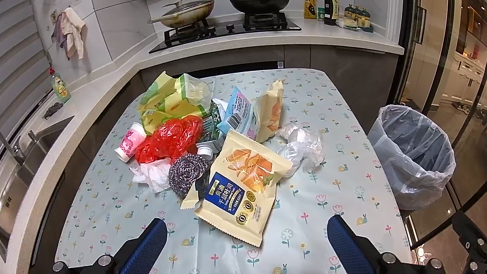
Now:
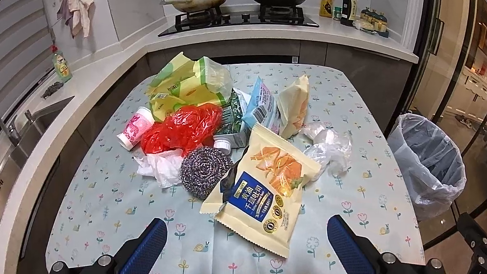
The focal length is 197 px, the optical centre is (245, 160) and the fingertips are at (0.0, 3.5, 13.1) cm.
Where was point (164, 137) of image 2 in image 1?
[154, 148]
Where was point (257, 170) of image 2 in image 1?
[229, 170]
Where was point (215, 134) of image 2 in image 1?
[197, 142]
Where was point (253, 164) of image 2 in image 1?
[225, 165]
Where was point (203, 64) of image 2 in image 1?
[183, 80]
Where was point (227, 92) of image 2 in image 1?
[206, 104]
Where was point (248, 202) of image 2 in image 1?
[221, 198]
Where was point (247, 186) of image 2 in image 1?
[219, 184]
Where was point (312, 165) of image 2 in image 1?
[283, 162]
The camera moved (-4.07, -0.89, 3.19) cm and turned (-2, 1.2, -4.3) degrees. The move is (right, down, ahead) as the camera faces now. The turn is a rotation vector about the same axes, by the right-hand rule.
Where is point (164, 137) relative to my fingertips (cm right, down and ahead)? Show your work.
Match in image 1: (154, 148)
Lens distortion: too large to triangulate
Depth ≈ 29.0 cm
Right of the camera ≈ -12.7 cm
Down from the camera ≈ -3.6 cm
Offset = (right, down, depth) - fingertips = (-12.7, -3.6, 29.0) - (0.0, 3.5, 13.1) = (-12.7, -7.1, 15.9) cm
Between the fingers? no
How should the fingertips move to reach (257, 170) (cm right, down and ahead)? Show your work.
Match in image 1: (229, 170)
Lens distortion: small
Without the rotation = (229, 170) rotated by (2, -1.2, 4.3) degrees = (224, 162)
Shift in x = 224 - 257 = -33 px
Pixels from centre = 224 - 245 = -21 px
Depth = (focal length · move right - pixels from centre · move ahead) / shift = (197 · (-4.07) - (-21) · 3.19) / (-33) = (-801.79 - (-66.99)) / (-33) = -734.8 / (-33) = 22.3 cm
Right of the camera = (x - centre x) · depth / focal length = (257 - 245) · 22.3 / 197 = 1.4 cm
Down from the camera = (y - centre y) · depth / focal length = (170 - 160) · 22.3 / 197 = 1.1 cm
Offset = (right, down, depth) - fingertips = (1.4, 1.1, 22.3) - (0.0, 3.5, 13.1) = (1.4, -2.4, 9.2) cm
Between the fingers? no
